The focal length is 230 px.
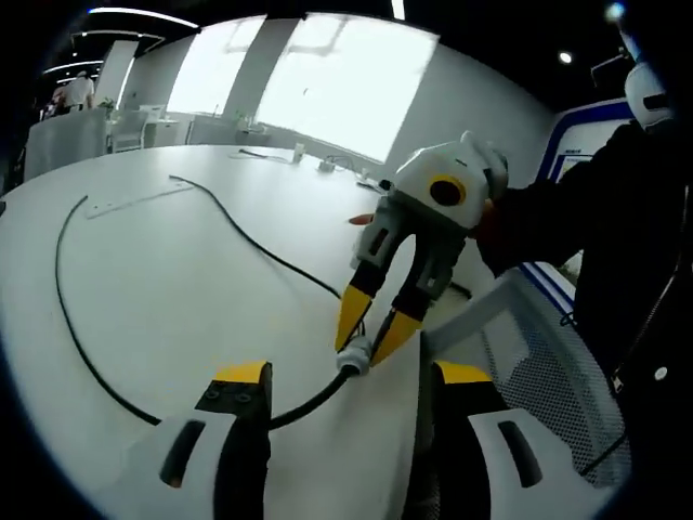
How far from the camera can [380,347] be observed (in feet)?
0.513

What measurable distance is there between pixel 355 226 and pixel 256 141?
8.119 ft

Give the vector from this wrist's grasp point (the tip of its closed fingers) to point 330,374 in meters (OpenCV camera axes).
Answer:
(-0.024, 0.051, 0.092)

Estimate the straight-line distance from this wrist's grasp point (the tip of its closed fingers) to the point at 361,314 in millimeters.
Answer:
52

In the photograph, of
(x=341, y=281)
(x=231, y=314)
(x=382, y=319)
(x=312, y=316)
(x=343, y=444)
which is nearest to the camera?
(x=343, y=444)

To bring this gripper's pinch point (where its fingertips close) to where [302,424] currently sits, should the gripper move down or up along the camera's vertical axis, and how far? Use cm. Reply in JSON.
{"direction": "down", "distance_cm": 7.3}

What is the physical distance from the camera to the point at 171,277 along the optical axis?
0.215 metres

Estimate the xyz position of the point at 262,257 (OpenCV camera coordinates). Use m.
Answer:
(-0.136, -0.009, 0.334)

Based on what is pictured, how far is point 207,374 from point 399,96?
2.530 meters

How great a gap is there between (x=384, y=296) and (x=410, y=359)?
0.127 meters

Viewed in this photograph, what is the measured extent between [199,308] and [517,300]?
0.374 meters

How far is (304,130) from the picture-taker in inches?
88.18

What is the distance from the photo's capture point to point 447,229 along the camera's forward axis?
0.187 m

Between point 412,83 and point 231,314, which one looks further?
point 412,83

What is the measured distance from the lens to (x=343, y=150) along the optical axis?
2.199 metres

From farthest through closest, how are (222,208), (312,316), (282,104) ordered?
1. (282,104)
2. (222,208)
3. (312,316)

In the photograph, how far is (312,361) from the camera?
214 millimetres

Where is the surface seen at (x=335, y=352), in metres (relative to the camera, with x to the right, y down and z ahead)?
(-0.017, 0.097, 0.235)

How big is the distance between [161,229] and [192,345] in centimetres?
23.7

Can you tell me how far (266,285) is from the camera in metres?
0.285

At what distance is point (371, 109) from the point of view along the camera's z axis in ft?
6.480

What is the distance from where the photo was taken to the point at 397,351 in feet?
0.889

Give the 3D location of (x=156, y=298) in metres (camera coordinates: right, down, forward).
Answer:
(-0.213, 0.039, 0.182)

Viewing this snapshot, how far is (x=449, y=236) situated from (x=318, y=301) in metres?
0.185

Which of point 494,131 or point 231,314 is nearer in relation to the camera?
point 231,314

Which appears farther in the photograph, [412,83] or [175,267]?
[412,83]

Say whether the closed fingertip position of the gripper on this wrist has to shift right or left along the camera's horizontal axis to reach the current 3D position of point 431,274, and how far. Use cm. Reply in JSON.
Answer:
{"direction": "right", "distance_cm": 6.1}
